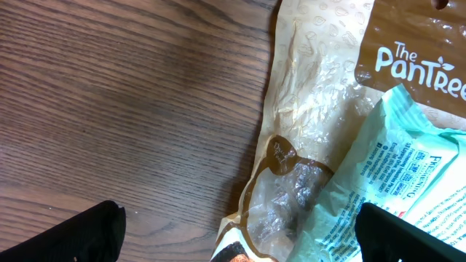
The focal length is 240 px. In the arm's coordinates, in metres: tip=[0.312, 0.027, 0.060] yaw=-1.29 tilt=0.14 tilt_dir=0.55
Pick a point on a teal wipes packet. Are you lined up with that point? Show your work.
Teal wipes packet: at (415, 175)
Going straight down, the gripper lands at: (236, 149)
Error right in the picture ≈ 0.072 m
Error up in the picture ≈ 0.018 m, after correcting for the viewing angle (in raw pixels, the point is below the landing spot)
Picture right, in the arm's axes = (cos(yaw), sin(yaw)) = (cos(-1.29), sin(-1.29)) = (0.277, -0.961)
Picture up, in the arm's axes = (-sin(yaw), cos(yaw)) = (0.961, 0.277)
Move = error right × picture right + error up × picture up = 0.072 × (0.277, -0.961) + 0.018 × (0.961, 0.277) = (0.037, -0.064) m
New position = tip + move = (0.312, 0.027) + (0.037, -0.064) = (0.349, -0.037) m
Distance to move = √(0.037² + (-0.064)²) = 0.074 m
Lined up (within 0.02 m)? 0.074 ≥ 0.02, so no
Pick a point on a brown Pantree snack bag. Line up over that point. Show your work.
Brown Pantree snack bag: at (306, 109)
Going straight down, the gripper lands at: (236, 149)
Error right in the picture ≈ 0.037 m
Error up in the picture ≈ 0.034 m
Picture right, in the arm's axes = (cos(yaw), sin(yaw)) = (cos(-1.29), sin(-1.29)) = (0.277, -0.961)
Picture up, in the arm's axes = (-sin(yaw), cos(yaw)) = (0.961, 0.277)
Move = error right × picture right + error up × picture up = 0.037 × (0.277, -0.961) + 0.034 × (0.961, 0.277) = (0.043, -0.026) m
New position = tip + move = (0.312, 0.027) + (0.043, -0.026) = (0.355, 0.001) m
Distance to move = √(0.043² + (-0.026)²) = 0.050 m
Lined up already (within 0.02 m)? 0.050 ≥ 0.02, so no
